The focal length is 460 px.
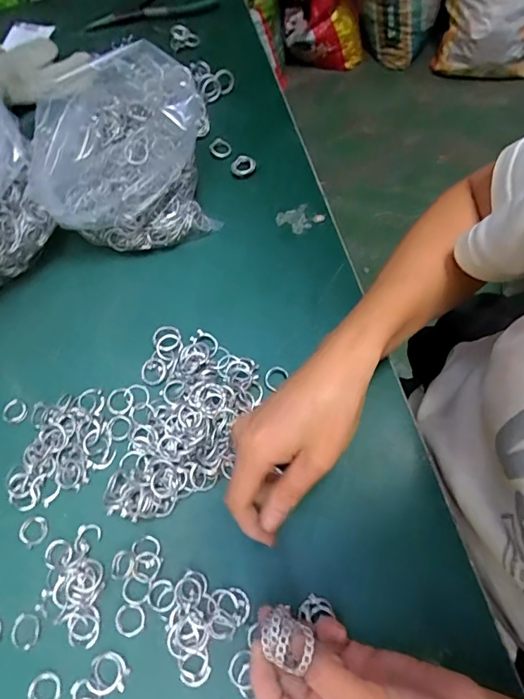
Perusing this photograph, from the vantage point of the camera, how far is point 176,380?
0.383 metres

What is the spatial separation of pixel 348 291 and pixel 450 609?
0.865 ft

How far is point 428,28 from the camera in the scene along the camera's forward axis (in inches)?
62.59

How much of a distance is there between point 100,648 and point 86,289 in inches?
11.51

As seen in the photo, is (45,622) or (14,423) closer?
(45,622)

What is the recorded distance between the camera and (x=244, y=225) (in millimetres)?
446

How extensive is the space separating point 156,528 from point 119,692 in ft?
0.335

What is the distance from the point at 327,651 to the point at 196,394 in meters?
0.196

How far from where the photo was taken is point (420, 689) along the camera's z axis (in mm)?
227

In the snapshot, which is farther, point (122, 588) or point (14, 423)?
point (14, 423)

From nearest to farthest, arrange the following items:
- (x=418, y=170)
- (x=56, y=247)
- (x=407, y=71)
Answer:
(x=56, y=247) < (x=418, y=170) < (x=407, y=71)

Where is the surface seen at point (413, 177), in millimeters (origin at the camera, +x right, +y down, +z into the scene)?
(505, -574, 1533)

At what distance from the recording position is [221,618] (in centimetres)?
31.2

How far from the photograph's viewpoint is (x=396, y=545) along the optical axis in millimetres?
325

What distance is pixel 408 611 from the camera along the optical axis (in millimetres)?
308

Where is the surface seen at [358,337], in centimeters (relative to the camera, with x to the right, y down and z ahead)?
(6.1, -0.8, 28.9)

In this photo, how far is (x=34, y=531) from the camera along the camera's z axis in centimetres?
34.7

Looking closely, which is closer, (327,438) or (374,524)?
(327,438)

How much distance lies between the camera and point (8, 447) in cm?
37.6

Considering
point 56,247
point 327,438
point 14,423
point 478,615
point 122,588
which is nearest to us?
point 327,438

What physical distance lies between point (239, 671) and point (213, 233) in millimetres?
359

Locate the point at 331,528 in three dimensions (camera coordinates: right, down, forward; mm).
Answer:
(51, 130, 334)

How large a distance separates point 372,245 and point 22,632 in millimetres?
1215
